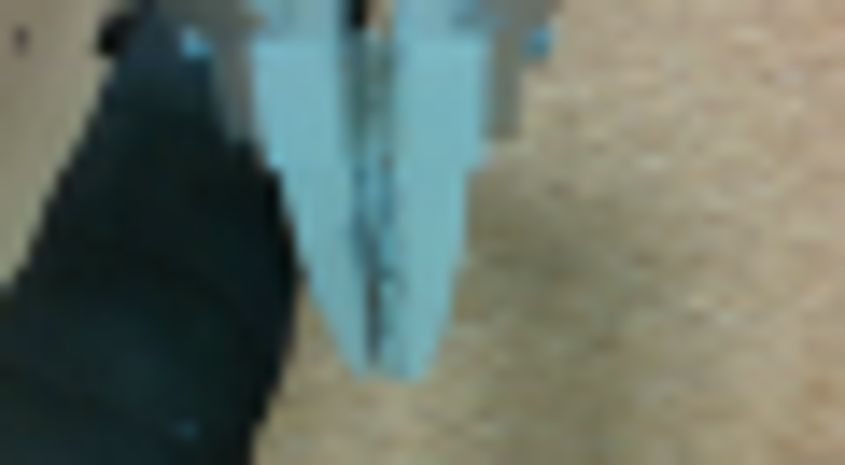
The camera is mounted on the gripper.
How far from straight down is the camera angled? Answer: 39°
